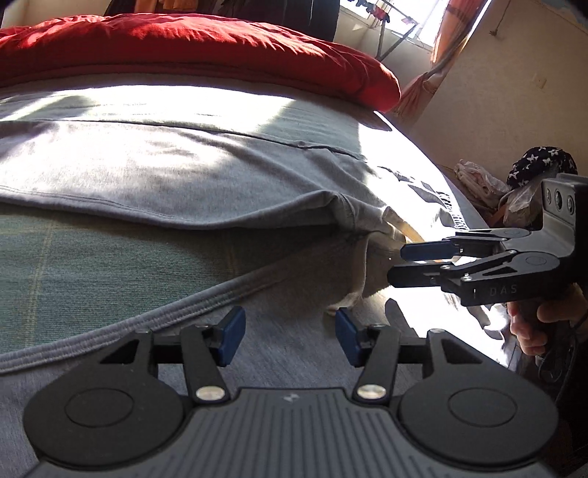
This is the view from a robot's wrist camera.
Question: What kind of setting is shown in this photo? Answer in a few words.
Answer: Indoors, on a bed or mattress.

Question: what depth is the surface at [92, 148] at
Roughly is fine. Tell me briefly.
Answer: In this image, the depth of the surface at [92, 148] is roughly 24 cm.

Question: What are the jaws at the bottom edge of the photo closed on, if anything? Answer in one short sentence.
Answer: The jaws are open and not closed on anything.

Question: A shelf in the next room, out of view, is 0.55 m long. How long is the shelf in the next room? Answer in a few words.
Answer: 0.55 m long

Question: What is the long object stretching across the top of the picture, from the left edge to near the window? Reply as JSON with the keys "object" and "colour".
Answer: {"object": "padded roll of fabric", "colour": "red"}

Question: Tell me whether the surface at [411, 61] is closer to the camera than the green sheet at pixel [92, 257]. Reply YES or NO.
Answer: NO

